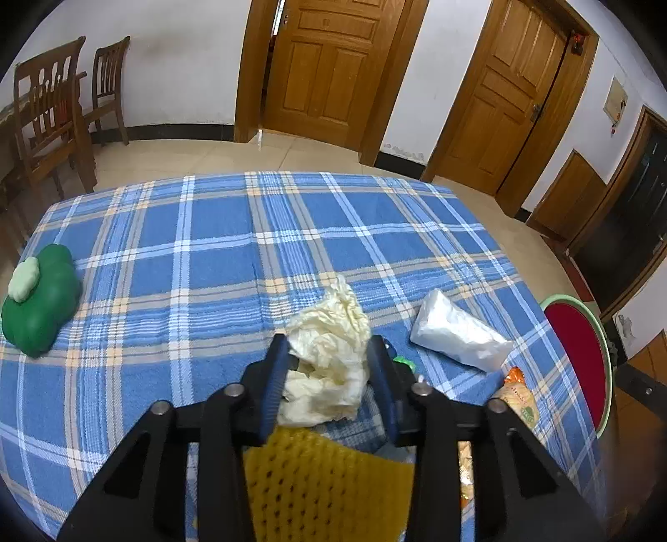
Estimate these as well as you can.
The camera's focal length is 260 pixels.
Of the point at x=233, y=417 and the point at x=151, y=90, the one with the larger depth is the point at x=151, y=90.
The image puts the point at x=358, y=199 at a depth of 10.2 inches.
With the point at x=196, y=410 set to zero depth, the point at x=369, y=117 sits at 57.1 inches.
